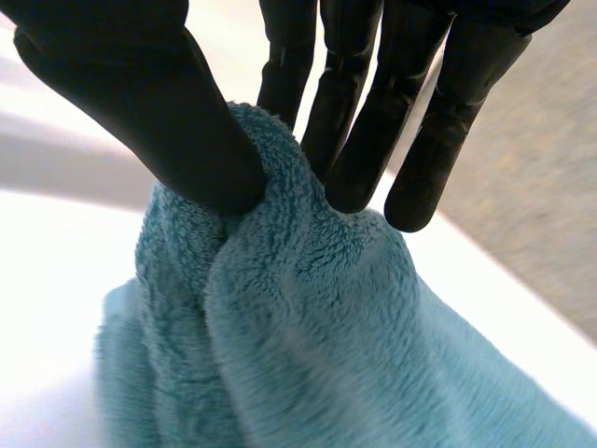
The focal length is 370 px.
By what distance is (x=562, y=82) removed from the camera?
58.1 cm

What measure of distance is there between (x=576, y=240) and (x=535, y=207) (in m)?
0.075

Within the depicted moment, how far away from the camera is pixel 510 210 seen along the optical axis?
2.016ft

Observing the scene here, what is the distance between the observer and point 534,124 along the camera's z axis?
0.604 meters

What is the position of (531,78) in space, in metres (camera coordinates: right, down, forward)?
(0.402, -0.242, 0.619)

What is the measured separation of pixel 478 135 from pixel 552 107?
12.1cm

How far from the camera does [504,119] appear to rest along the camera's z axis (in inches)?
25.46

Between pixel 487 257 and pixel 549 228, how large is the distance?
4.02 inches

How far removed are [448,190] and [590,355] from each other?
346 millimetres

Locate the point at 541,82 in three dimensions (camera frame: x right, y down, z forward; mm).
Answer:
(410, -230, 605)

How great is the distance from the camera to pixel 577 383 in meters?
0.412

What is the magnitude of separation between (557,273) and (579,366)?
0.152 metres

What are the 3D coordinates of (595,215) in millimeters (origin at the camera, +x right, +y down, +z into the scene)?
(429, -8, 519)

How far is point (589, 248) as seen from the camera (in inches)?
20.46

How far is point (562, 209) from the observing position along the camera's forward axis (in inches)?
21.78

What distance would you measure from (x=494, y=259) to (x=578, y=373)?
0.731 ft

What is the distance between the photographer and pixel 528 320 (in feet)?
1.608

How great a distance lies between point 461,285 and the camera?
50.6 centimetres
